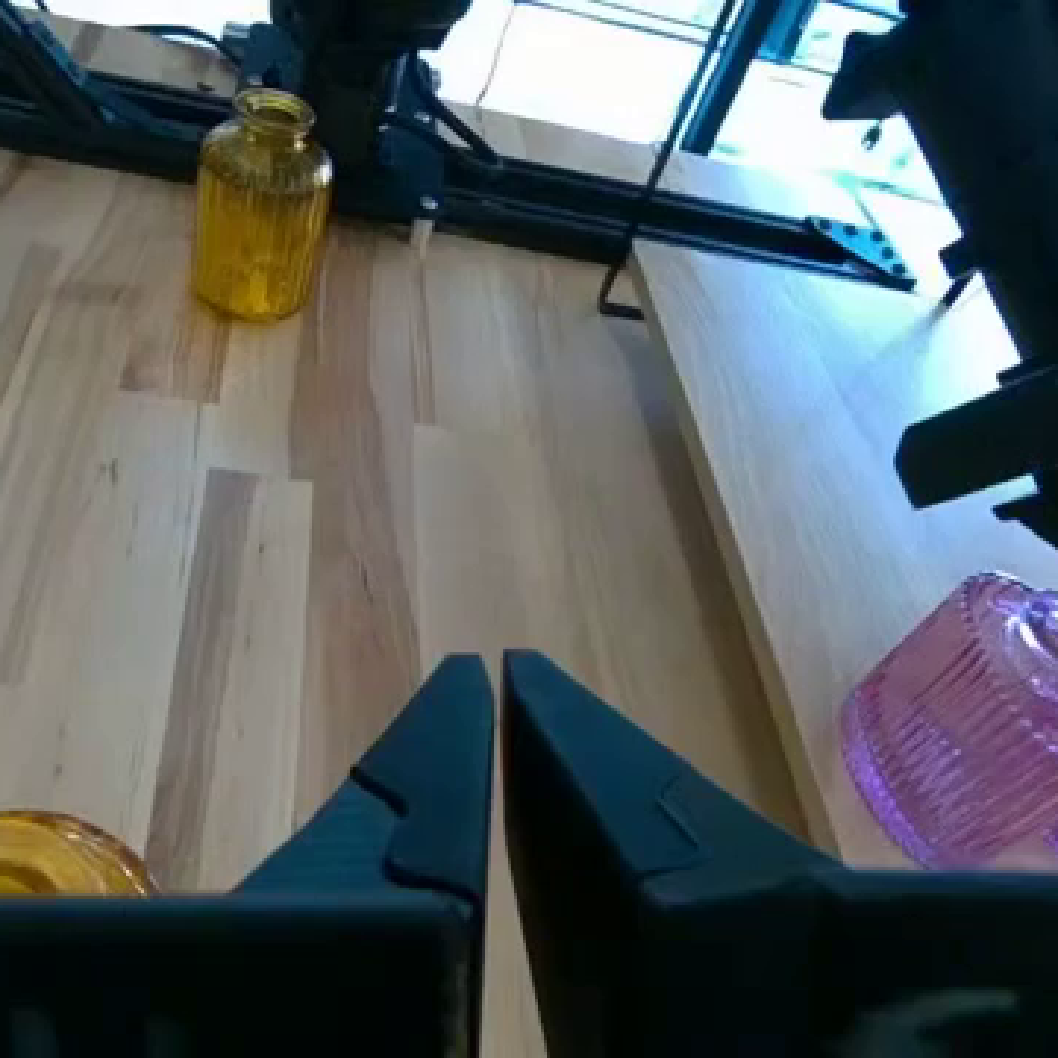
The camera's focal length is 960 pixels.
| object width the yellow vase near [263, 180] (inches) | 2.3 |
